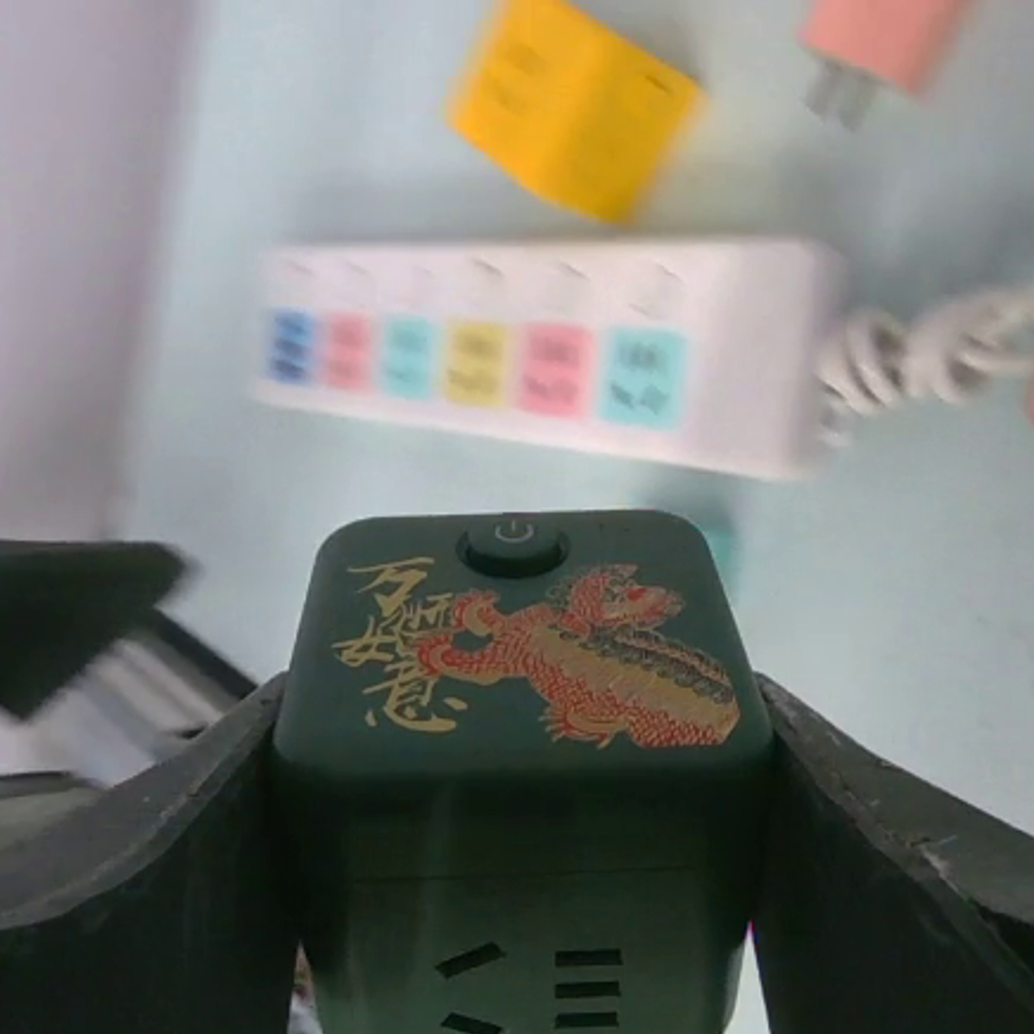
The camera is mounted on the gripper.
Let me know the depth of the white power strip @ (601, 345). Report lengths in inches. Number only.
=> 14.9
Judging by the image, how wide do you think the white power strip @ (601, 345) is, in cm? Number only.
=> 7.5
